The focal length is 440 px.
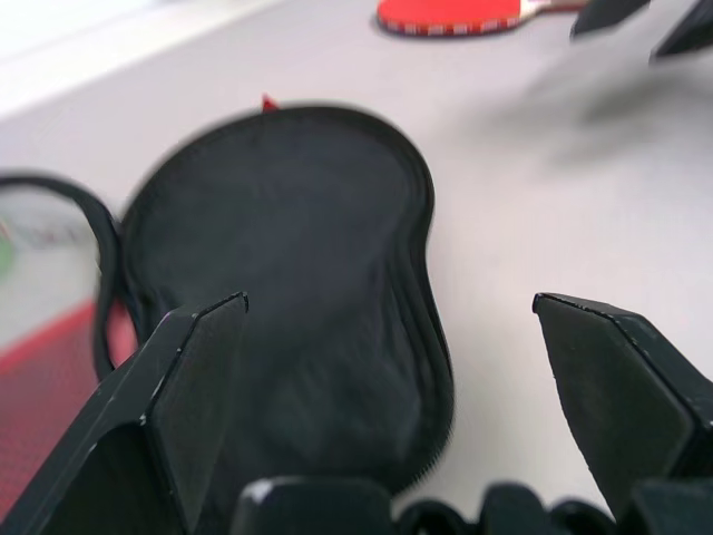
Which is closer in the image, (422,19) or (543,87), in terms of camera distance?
(543,87)

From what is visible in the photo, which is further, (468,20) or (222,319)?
(468,20)

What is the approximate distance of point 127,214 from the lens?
249 millimetres

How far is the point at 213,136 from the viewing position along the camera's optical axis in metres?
0.294

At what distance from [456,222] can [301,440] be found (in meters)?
0.131

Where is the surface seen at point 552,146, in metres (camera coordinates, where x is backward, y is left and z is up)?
(-0.260, -0.117, 0.073)

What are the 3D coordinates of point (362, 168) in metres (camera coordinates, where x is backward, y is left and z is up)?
(-0.259, -0.004, 0.059)

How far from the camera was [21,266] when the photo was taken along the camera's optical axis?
23.9 cm

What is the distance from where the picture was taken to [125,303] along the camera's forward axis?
0.208 meters

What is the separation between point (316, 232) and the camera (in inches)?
8.94

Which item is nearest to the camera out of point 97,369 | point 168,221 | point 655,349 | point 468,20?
point 655,349

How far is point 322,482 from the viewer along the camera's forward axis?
2.14 inches

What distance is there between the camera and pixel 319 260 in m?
0.213

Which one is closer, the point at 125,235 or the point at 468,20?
the point at 125,235

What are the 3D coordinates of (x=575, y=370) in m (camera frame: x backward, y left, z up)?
(-0.087, -0.044, -0.020)

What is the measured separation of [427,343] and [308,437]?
57 millimetres

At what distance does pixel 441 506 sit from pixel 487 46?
0.395 meters

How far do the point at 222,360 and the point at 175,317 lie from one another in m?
0.014

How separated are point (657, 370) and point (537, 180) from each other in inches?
7.64

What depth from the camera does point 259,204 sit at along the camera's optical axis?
24.8 cm

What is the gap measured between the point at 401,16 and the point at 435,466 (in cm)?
41.9

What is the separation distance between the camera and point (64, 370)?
188 mm

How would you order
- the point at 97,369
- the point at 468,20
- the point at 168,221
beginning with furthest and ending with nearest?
1. the point at 468,20
2. the point at 168,221
3. the point at 97,369
